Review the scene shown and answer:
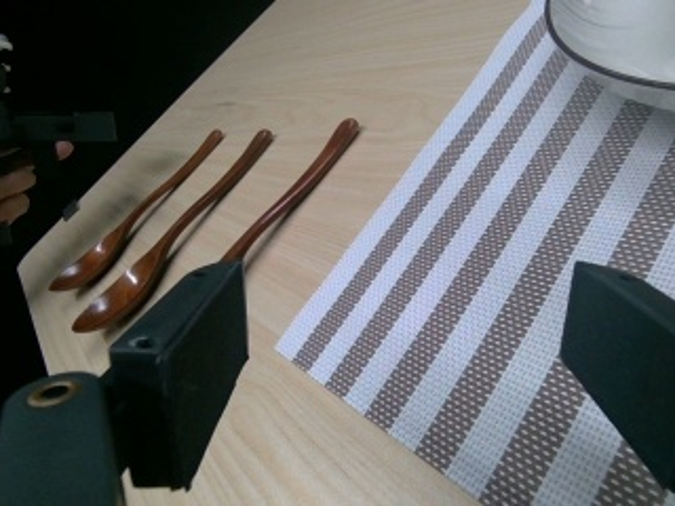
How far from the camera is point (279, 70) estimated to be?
1.438 feet

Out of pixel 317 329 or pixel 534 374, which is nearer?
pixel 534 374

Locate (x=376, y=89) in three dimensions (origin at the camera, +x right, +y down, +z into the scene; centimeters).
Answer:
(2.5, -10.5, 29.3)

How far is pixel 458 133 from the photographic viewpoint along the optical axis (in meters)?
0.214

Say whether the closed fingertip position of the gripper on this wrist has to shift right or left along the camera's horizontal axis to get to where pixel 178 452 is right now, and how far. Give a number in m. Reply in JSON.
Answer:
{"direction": "left", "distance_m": 0.038}

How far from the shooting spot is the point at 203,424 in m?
0.076

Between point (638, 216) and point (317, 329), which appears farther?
point (317, 329)

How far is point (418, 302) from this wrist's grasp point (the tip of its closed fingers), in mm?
56

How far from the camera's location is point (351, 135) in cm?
26.7

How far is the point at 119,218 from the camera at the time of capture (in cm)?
43.5

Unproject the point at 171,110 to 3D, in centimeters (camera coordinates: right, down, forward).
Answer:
(-21.0, -18.1, 59.2)

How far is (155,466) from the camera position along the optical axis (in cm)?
6.8

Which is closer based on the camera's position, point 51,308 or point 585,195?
point 585,195

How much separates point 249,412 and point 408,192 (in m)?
0.115

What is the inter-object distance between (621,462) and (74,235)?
0.517 m

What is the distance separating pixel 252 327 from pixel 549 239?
0.134 meters

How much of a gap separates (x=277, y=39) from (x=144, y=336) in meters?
0.517

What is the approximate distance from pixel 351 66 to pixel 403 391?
0.269 meters

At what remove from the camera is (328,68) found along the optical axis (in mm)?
368

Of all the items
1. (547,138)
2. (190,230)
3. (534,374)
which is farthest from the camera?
(190,230)

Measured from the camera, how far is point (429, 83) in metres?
0.259

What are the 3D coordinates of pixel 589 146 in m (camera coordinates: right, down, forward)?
(0.092, -0.039, 0.163)

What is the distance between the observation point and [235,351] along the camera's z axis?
0.090m

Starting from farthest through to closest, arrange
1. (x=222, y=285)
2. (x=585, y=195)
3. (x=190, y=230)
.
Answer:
(x=190, y=230) > (x=585, y=195) > (x=222, y=285)

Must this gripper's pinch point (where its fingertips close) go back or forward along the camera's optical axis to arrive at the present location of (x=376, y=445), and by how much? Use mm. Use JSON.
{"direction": "forward", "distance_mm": 28}

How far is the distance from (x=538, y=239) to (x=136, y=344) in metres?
0.130

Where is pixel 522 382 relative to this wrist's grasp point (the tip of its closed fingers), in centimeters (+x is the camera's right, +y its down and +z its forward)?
(3.7, 3.0, 1.4)
